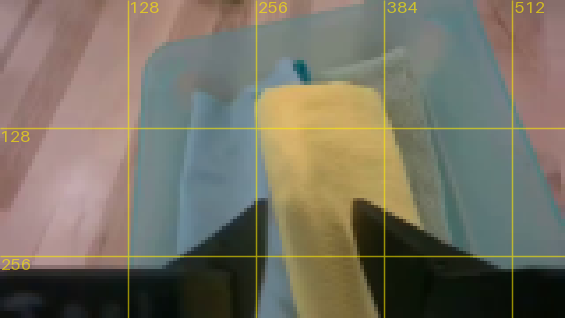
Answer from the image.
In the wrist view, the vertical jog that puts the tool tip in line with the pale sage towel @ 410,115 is 23 mm up.
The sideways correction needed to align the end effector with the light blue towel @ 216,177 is 50 mm left.
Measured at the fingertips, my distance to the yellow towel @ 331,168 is 20 mm.
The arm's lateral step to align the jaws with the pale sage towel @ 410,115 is 61 mm right.
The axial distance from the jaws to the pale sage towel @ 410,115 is 66 mm.
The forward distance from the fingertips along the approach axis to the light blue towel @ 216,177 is 60 mm.
